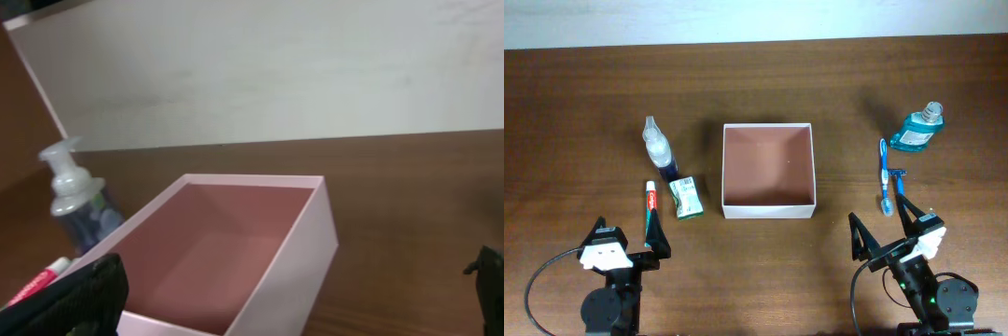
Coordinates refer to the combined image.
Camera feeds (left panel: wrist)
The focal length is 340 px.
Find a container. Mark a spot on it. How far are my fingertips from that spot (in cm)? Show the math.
Where the fingertips would meet: pixel (288, 271), depth ≈ 9.5 cm
Container: pixel (297, 267), depth ≈ 29.4 cm
Ahead = object depth − fingertip depth = 29.4 − 9.5 = 19.9 cm
Right of the fingertips ≈ 0.8 cm
Down from the fingertips ≈ 7.0 cm
Straight-line distance = √(ahead² + right² + down²) = √(19.9² + 0.8² + 7.0²) = 21.1 cm
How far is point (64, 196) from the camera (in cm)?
42.5
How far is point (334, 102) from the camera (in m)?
0.65
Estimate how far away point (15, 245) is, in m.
0.57
